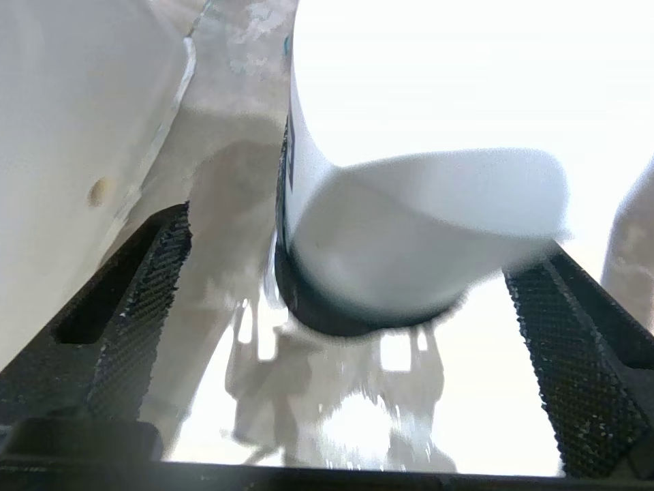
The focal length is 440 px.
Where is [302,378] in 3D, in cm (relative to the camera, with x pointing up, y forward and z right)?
(-7.8, 25.7, -1.5)

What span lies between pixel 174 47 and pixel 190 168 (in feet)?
0.24

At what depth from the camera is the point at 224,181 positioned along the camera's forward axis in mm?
279

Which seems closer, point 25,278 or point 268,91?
point 25,278

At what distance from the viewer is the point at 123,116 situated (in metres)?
0.24

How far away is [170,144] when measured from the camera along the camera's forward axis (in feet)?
0.92

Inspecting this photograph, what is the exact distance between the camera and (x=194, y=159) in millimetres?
280

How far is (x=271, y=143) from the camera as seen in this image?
291 mm

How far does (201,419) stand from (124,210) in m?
0.13

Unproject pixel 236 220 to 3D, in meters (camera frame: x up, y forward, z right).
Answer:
(0.016, 0.275, -0.058)

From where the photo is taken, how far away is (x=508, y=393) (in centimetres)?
26.9

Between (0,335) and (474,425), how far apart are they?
0.863 ft

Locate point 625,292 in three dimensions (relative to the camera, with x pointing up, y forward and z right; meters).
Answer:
(-0.030, 0.286, 0.188)

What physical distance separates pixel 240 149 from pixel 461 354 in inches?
7.44

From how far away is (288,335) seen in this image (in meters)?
0.26

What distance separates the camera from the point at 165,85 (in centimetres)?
26.9

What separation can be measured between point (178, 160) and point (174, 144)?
0.01 meters

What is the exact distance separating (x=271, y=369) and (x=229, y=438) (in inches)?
1.73

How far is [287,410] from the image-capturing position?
251 mm
